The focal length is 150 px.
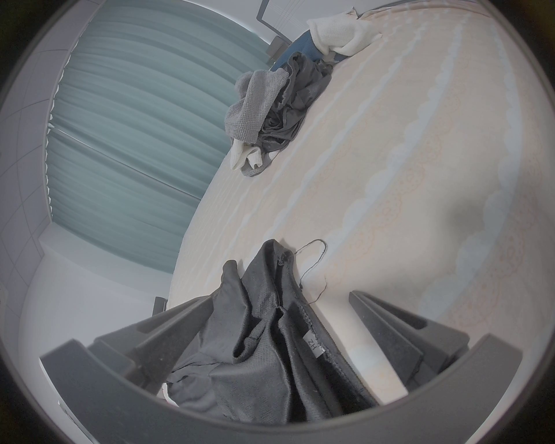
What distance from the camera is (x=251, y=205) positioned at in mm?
261

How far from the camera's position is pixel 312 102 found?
23.8 cm

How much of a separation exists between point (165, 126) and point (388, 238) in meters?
1.727

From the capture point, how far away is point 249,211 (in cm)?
25.4

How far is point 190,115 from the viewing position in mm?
1066

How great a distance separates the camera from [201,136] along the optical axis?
1.214 m

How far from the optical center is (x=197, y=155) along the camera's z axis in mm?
1314

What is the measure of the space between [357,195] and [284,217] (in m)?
0.085

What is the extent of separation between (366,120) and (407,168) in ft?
0.259

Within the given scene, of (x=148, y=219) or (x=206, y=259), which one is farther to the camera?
(x=148, y=219)

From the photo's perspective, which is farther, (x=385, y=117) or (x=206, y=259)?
(x=206, y=259)

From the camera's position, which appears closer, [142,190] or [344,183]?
[344,183]

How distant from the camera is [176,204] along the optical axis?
1541 mm

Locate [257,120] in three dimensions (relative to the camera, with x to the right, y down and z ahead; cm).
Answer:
(-3.1, -16.1, 20.8)

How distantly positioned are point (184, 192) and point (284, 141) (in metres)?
1.645

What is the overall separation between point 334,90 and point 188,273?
717 millimetres

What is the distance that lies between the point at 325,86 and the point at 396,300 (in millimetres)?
343

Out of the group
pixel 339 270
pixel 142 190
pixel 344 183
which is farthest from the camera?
pixel 142 190

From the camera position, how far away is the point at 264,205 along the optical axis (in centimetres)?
22.2

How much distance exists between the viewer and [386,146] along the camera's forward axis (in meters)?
0.099

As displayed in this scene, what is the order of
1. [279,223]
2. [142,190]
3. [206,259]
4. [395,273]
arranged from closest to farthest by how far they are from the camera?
[395,273], [279,223], [206,259], [142,190]

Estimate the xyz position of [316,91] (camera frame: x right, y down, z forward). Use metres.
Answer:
(0.073, -0.244, 0.221)

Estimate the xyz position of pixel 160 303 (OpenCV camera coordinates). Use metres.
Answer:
(-1.786, 1.246, 1.761)
